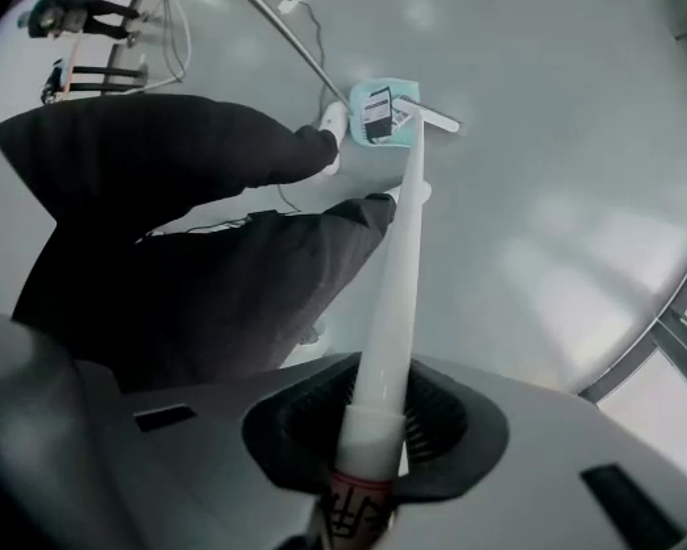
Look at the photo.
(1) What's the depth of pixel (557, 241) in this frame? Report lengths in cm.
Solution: 51.4
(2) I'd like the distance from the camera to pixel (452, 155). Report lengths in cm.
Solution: 56.5
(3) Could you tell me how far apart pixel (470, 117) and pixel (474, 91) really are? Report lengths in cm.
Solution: 10.3
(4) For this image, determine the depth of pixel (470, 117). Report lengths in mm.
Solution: 475
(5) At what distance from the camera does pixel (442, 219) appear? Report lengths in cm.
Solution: 68.5
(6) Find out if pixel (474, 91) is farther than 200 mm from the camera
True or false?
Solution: True.
